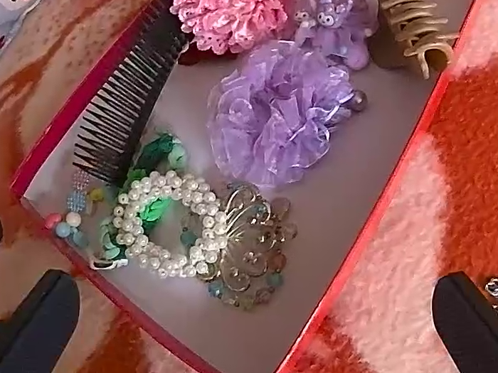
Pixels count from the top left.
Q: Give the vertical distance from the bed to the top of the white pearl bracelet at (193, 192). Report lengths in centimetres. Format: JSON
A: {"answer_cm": 2.1}
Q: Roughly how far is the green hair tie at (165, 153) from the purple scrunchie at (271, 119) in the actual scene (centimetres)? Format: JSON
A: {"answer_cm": 7.0}
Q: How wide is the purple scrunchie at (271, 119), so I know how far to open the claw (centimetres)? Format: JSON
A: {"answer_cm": 6.4}
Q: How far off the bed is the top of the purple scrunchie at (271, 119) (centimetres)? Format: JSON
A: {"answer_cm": 3.7}
